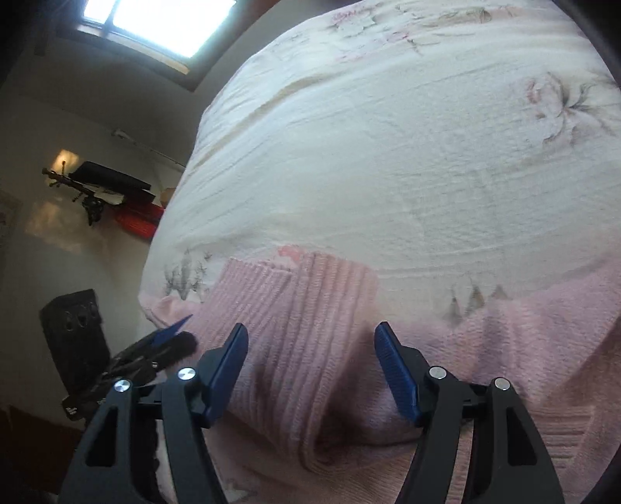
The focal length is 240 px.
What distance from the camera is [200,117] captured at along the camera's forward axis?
1.57 m

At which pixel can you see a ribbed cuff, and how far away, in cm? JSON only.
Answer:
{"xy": [303, 294], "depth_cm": 12.8}

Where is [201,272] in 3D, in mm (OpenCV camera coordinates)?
(-131, 11, 268)

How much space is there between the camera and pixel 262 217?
0.725 ft

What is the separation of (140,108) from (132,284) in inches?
61.55

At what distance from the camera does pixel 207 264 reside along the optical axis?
26.5 cm

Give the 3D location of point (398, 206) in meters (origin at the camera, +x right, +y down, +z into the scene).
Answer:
(0.057, -0.037, 0.144)

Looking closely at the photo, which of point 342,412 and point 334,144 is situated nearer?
point 342,412

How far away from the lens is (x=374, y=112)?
0.18 m

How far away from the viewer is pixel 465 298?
106 millimetres

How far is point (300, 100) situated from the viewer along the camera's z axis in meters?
0.26

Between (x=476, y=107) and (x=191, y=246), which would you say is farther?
(x=191, y=246)

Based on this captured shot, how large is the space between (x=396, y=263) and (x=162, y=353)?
0.17 m

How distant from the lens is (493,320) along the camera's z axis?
0.283 feet

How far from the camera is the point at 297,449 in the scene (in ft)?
0.33

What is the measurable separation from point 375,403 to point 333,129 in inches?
8.79

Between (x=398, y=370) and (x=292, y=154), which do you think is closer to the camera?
(x=398, y=370)

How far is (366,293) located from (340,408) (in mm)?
66
